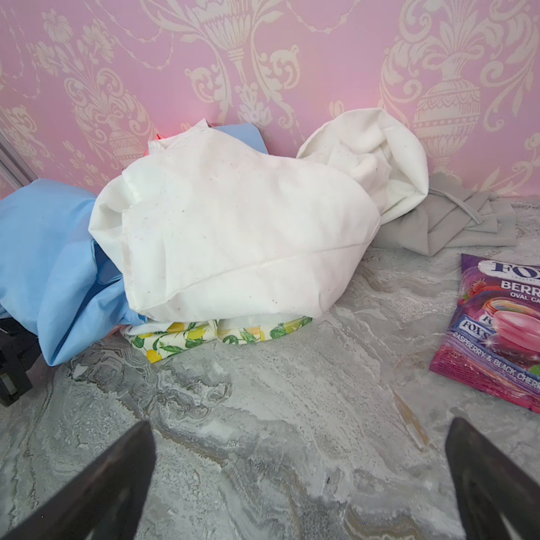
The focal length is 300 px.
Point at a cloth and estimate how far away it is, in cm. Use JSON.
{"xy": [38, 268], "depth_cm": 33.5}
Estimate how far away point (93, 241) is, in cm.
31.9
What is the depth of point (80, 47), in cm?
47.2
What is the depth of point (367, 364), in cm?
31.6
